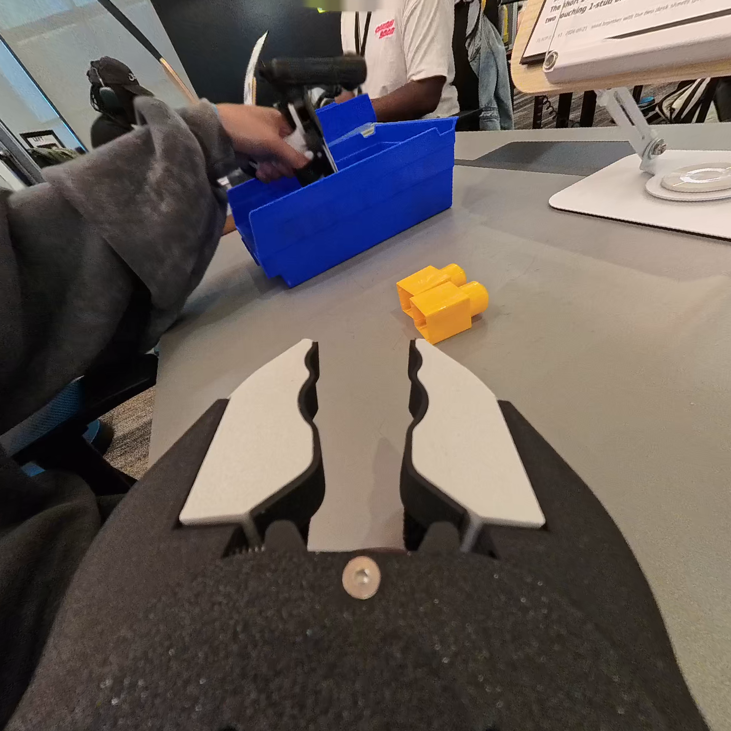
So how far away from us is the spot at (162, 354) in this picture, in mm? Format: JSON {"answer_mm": 376}
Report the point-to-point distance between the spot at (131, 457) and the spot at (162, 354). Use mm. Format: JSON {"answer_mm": 1284}
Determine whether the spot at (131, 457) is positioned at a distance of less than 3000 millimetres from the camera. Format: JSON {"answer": true}
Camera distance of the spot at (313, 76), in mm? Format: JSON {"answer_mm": 368}
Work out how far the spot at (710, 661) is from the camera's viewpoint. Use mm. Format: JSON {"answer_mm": 105}
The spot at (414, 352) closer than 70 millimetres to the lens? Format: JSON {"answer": false}
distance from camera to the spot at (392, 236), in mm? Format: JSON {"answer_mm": 430}
